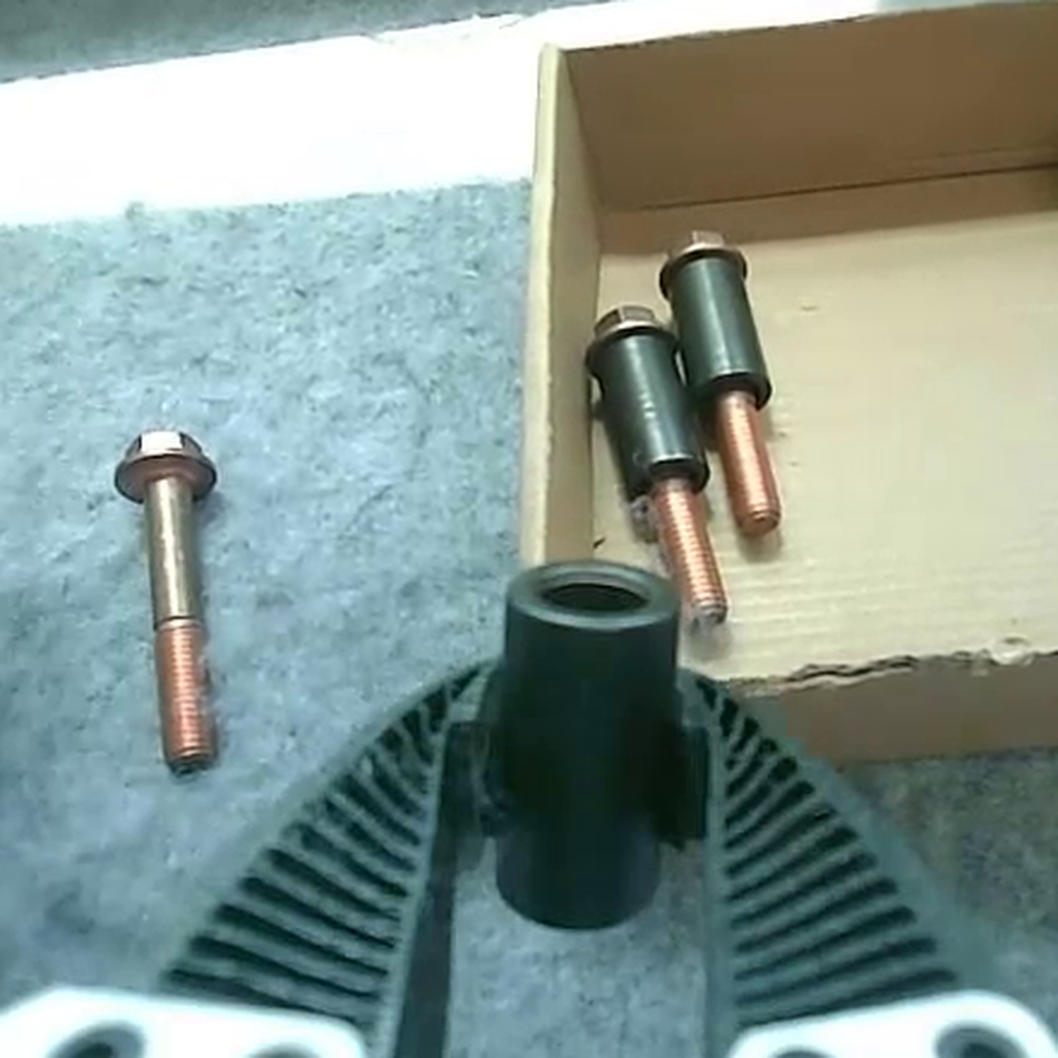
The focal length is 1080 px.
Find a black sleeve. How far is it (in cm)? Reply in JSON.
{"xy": [593, 634], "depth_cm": 10.8}
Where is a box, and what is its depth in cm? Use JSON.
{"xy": [903, 56], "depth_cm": 24.9}
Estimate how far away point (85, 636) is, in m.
0.230
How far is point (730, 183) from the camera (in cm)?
27.8
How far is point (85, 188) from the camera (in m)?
0.314
